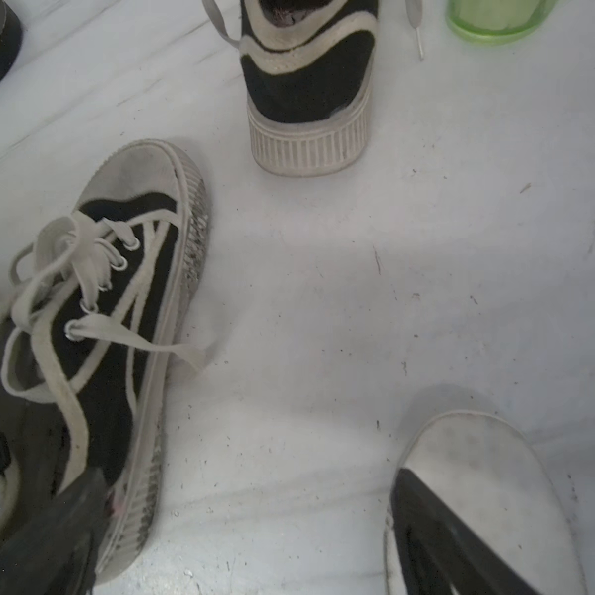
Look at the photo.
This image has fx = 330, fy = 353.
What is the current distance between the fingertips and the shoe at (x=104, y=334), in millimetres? I'd put it at 104 millimetres.
